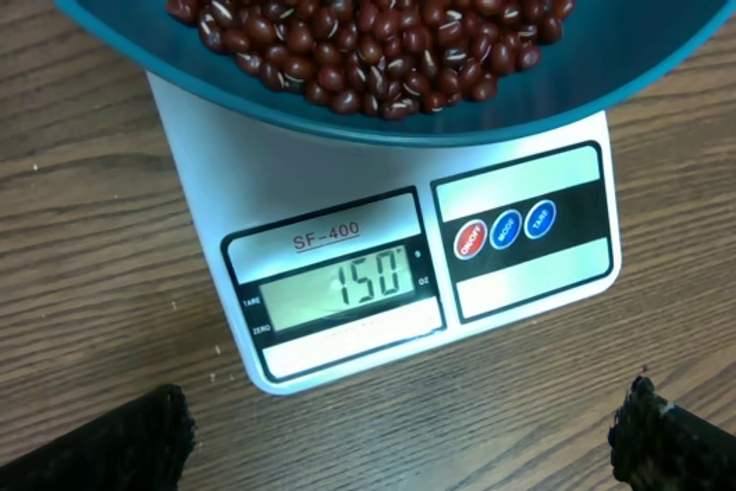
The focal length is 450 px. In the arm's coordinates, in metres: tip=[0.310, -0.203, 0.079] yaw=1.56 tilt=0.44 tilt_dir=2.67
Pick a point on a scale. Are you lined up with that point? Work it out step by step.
Scale: at (425, 271)
Spot straight below the gripper: (368, 331)
Offset right in the picture: about 0.020 m
Offset up in the picture: about 0.022 m
Picture right, in the arm's axes = (cos(yaw), sin(yaw)) = (cos(1.56), sin(1.56)) = (0.011, 1.000)
Picture up, in the arm's axes = (-sin(yaw), cos(yaw)) = (-1.000, 0.011)
Move = offset right * picture right + offset up * picture up = 0.020 * (0.011, 1.000) + 0.022 * (-1.000, 0.011) = (-0.022, 0.020) m
New position = tip + move = (0.310, -0.203) + (-0.022, 0.020) = (0.288, -0.183) m
Length of the move = sqrt((-0.022)^2 + 0.020^2) = 0.030 m
Lined up (within 0.02 m)? 0.030 >= 0.02, so no
